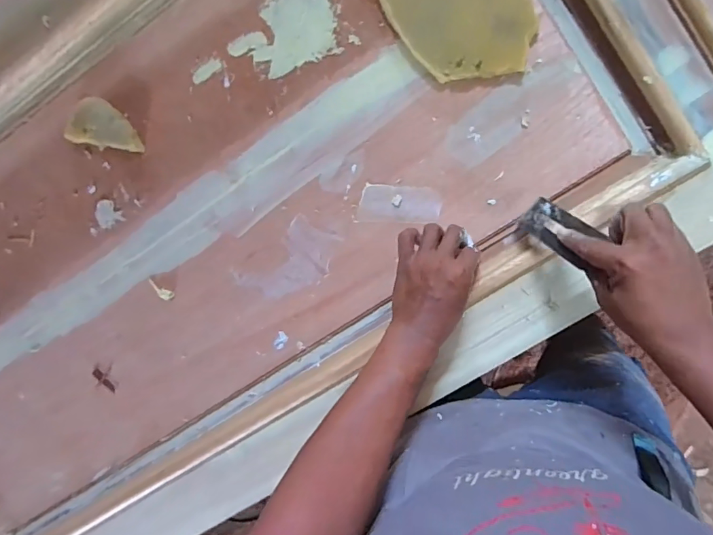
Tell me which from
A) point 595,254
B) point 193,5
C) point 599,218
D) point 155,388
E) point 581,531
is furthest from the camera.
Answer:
point 155,388

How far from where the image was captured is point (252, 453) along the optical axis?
70.0 cm

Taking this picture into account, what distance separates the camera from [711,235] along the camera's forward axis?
20.53 inches

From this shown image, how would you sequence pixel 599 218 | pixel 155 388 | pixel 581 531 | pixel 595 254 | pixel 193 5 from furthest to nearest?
pixel 155 388, pixel 193 5, pixel 599 218, pixel 595 254, pixel 581 531

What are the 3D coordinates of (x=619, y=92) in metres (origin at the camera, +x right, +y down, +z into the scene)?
(0.314, -0.209, 0.529)

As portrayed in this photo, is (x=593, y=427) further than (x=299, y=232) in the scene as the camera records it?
No

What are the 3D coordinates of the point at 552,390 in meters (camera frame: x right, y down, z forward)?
(0.262, 0.164, 0.598)

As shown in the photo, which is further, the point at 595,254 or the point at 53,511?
the point at 53,511

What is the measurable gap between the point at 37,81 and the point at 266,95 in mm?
323

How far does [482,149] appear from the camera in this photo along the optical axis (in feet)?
1.826

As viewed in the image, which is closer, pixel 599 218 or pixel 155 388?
pixel 599 218

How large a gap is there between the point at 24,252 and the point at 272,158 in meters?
0.405

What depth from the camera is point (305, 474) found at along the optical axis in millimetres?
407

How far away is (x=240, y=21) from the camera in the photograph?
0.597 metres

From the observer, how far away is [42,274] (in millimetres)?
704

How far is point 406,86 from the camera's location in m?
0.563

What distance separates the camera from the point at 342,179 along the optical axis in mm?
592

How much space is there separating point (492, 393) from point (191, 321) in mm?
424

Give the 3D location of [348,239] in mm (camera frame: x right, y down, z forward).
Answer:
(-9, -36, 601)

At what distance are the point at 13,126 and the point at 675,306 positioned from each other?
84.0 centimetres

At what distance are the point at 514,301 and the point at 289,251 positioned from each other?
0.980ft

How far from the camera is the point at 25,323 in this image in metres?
0.695

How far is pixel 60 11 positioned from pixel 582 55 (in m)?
0.668
